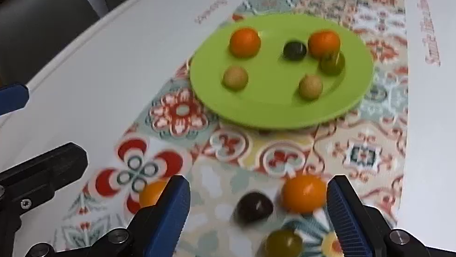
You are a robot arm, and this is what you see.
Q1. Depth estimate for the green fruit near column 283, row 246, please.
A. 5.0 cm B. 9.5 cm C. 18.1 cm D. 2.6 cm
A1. C

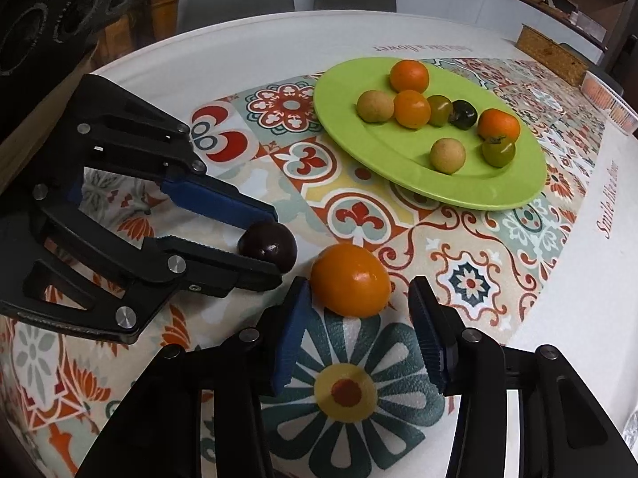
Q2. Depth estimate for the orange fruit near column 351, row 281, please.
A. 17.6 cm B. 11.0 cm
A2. B

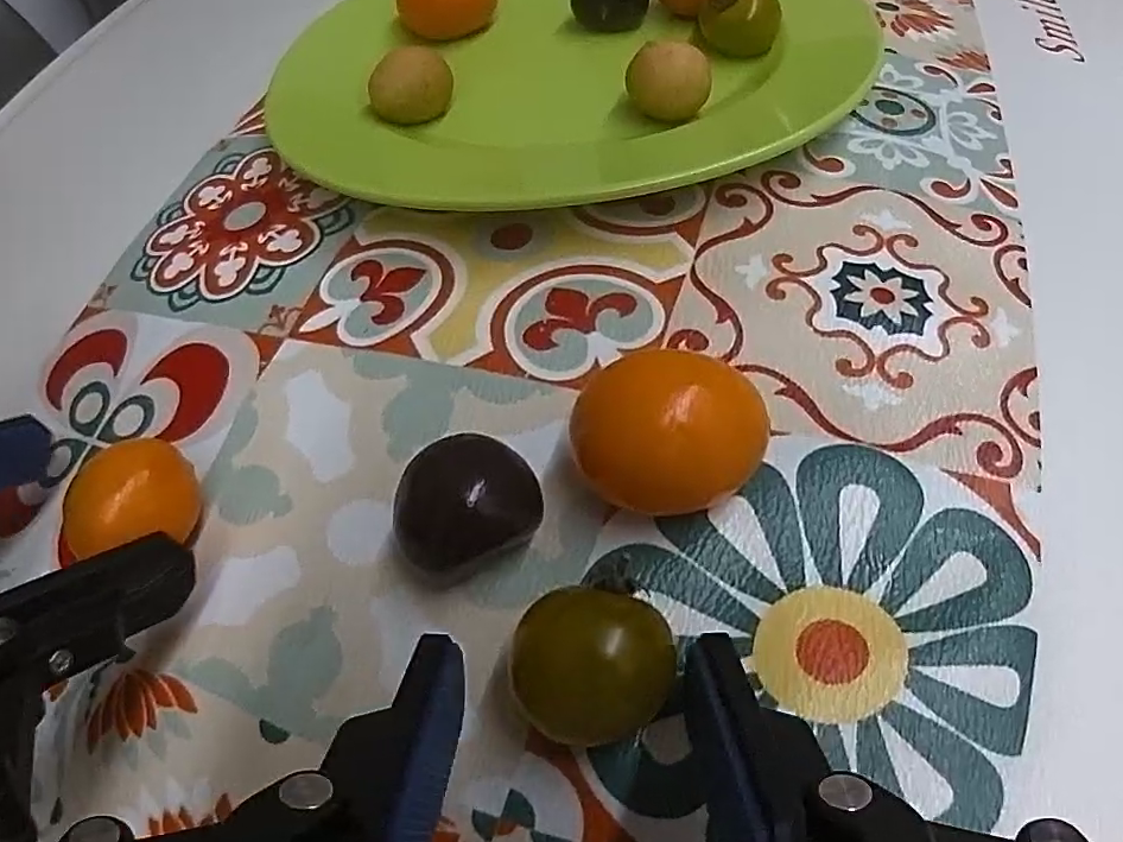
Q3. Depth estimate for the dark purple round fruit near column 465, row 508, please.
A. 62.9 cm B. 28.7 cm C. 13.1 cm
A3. C

